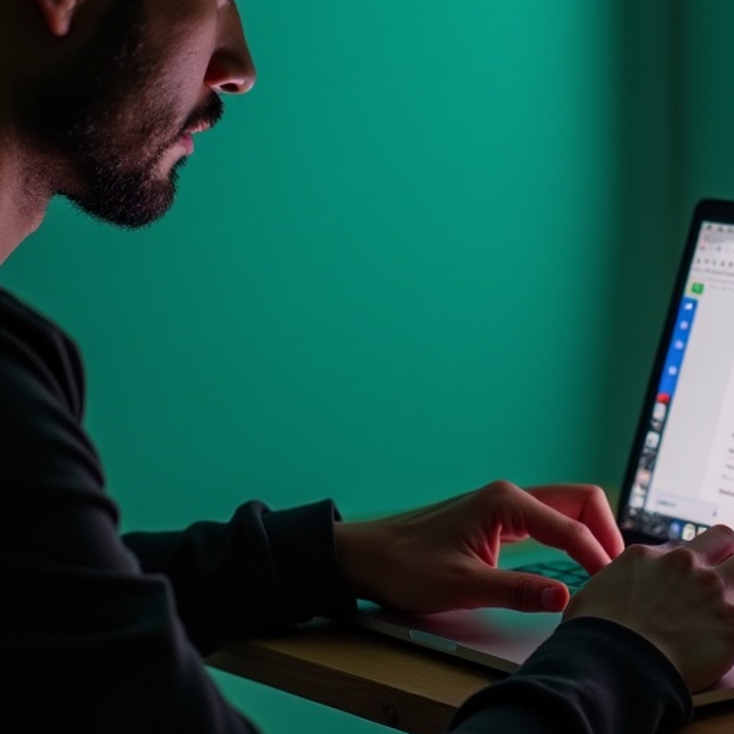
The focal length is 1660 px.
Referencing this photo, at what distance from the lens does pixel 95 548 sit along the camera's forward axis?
685 millimetres

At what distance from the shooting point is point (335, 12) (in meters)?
2.01

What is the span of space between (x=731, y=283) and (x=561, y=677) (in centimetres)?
54

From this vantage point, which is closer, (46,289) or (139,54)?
(139,54)

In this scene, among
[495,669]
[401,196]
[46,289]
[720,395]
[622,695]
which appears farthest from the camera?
[401,196]

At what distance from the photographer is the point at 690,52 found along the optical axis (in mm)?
2374

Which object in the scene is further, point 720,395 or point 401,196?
point 401,196

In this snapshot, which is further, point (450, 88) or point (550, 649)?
point (450, 88)

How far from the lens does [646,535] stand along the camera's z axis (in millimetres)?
1325

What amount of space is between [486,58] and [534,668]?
143cm

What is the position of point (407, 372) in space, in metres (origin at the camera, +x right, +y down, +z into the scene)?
(0.05, 0.01, 2.15)

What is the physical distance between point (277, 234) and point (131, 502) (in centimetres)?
36

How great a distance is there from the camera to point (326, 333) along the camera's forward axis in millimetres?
2054

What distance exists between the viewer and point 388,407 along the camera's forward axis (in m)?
2.14

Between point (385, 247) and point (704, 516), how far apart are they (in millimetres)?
896

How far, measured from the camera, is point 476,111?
219 centimetres

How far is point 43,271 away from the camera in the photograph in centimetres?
177

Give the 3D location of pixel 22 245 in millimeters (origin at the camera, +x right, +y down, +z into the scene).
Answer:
(-361, -128, 1751)

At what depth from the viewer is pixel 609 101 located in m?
2.34

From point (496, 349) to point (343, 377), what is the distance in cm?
27

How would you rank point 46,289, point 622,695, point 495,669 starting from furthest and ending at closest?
point 46,289, point 495,669, point 622,695

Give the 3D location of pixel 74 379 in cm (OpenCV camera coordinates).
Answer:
(-14, 1, 79)

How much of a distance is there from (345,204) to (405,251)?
120mm
